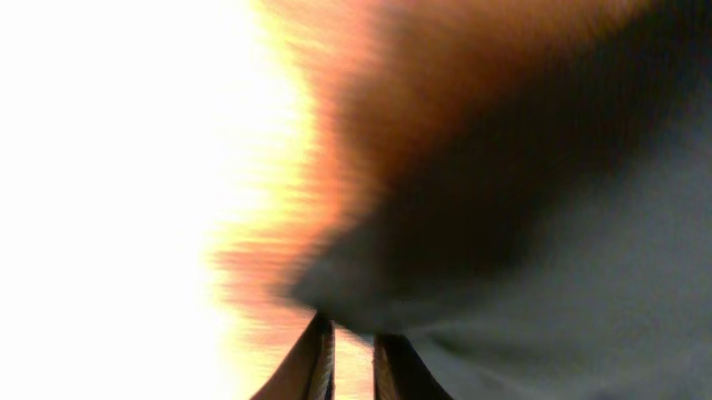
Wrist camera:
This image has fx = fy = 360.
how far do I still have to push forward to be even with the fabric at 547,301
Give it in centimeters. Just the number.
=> 1.6
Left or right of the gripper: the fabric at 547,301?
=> right
